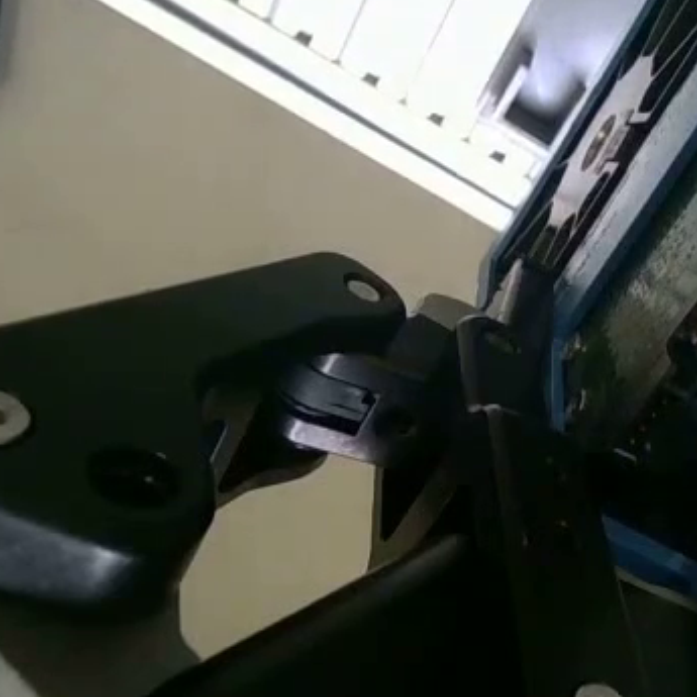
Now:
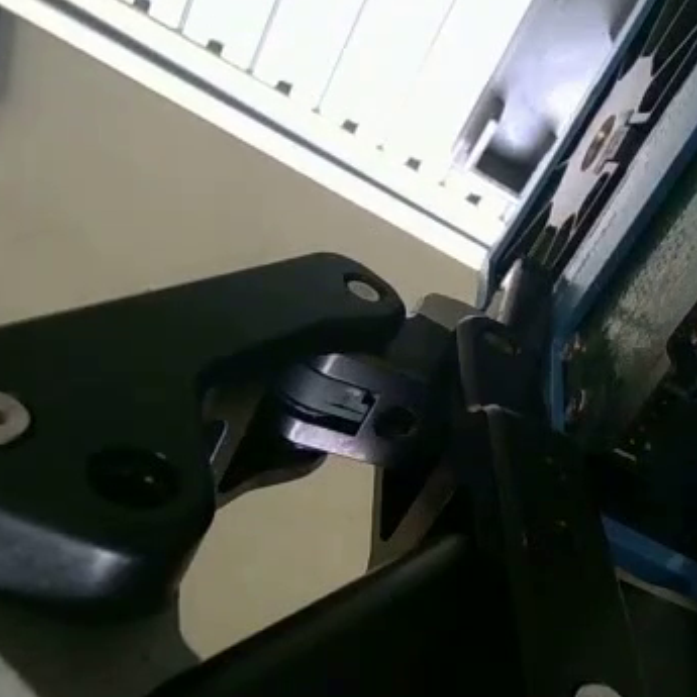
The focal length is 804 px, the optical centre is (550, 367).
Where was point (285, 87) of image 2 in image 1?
[305, 38]
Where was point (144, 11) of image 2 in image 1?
out of view
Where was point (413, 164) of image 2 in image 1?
[436, 119]
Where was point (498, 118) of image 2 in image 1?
[527, 66]
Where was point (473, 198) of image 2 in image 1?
[498, 156]
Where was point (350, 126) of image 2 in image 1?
[371, 79]
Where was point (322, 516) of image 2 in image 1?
[327, 507]
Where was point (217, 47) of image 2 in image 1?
out of view
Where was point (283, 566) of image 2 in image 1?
[288, 558]
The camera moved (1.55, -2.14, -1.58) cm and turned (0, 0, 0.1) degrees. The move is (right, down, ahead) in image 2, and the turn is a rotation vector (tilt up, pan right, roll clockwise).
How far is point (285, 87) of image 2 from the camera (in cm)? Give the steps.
Same point in image 1: (305, 38)
Lens distortion: small
With the camera's turn undone = (305, 38) rotated by (0, 0, -0.1) degrees = (304, 38)
Disparity in y = 38 - 87 = -49 px
Pixels from centre = 38 - 367 = -329 px
Depth = (focal length * move down - pixels from centre * move ahead) / disparity = (804 * (-2.14) - (-329) * (-1.58)) / (-49) = (-1720.56 - 519.82) / (-49) = -2240.38 / (-49) = 45.7 cm
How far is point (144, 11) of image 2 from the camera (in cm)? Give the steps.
Same point in image 1: out of view, so can't triangulate
Depth by eye ≈ 43.4 cm
